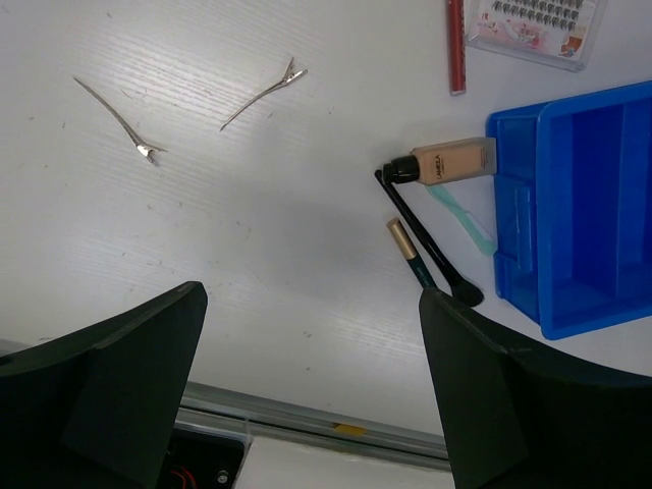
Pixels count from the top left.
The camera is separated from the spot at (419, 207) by 15.0 inches.
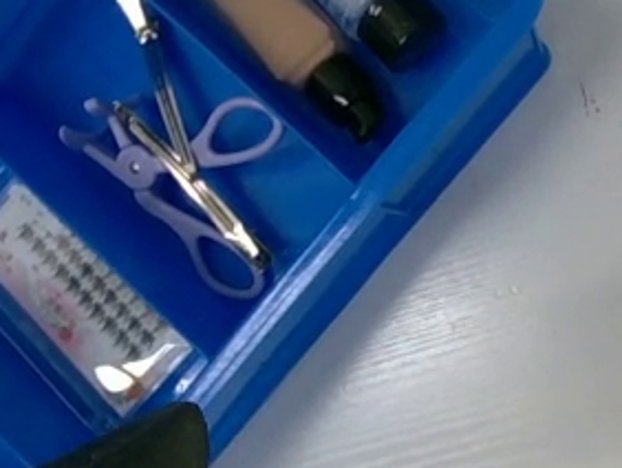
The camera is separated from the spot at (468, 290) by 13.8 inches.
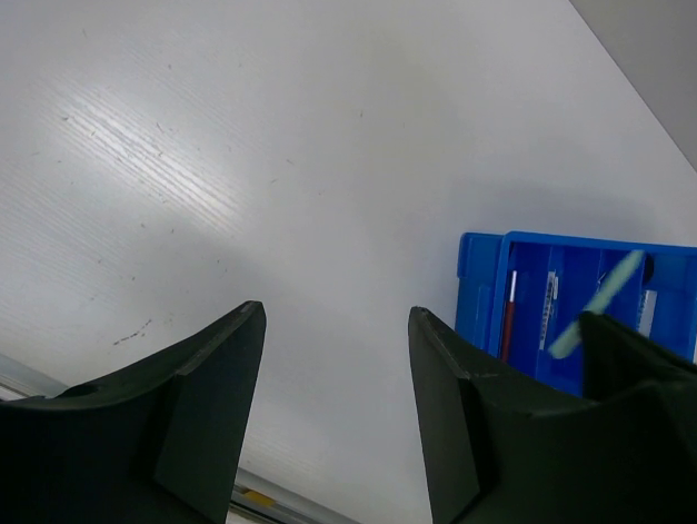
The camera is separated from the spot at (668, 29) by 20.2 inches.
